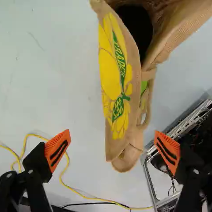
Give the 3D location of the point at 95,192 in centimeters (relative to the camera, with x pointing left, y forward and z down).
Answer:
(10.5, 98.3, 83.6)

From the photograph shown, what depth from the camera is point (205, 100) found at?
0.480 m

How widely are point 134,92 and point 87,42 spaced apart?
34.9cm

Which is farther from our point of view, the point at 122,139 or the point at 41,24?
the point at 41,24

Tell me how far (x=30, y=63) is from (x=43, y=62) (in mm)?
63

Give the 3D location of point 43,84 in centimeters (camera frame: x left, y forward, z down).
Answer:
(31.3, 54.7, -10.5)

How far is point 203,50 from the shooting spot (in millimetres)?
442

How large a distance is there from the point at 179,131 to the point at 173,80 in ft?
0.871

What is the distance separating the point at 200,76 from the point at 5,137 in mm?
1198

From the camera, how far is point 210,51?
0.441m

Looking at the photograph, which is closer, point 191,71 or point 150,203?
point 191,71

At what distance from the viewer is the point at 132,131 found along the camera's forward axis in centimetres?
28.8

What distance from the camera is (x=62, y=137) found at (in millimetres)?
160

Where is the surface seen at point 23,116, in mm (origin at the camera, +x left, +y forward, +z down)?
(482, 635, 60)

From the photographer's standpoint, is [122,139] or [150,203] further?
[150,203]

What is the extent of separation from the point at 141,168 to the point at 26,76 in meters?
0.956

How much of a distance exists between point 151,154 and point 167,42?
613 millimetres

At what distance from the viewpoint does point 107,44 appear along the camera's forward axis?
30.3cm

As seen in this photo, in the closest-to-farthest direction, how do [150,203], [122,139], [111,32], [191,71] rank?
[111,32]
[122,139]
[191,71]
[150,203]

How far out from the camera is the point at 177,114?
22.79 inches

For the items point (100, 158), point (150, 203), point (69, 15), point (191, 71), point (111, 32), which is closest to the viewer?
point (111, 32)

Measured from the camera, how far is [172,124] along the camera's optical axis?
0.608 metres

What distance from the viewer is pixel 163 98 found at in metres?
0.547
